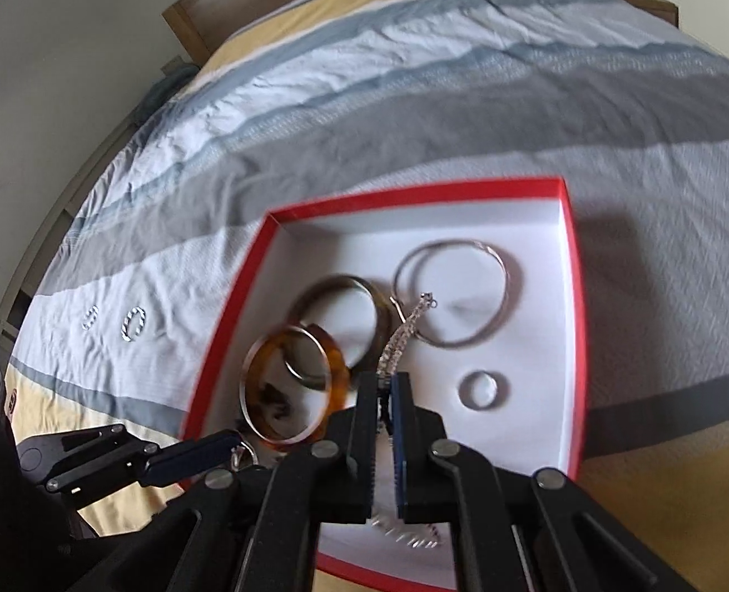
In this photo, of pixel [313, 264] and pixel [504, 58], the one closer to the camera is pixel [313, 264].
The difference in camera distance, pixel [549, 115] minus pixel [179, 525], is 7.1 in.
The range offset of pixel [391, 182] beyond pixel [238, 413] is 2.0 in.
The depth of pixel [612, 122] is 7.9 in.
A string stretched from pixel [391, 182] to pixel [549, 115] would measure 6.0 in.
The real-world distance between pixel [238, 413] and pixel [313, 264] is approximately 4.6 in.
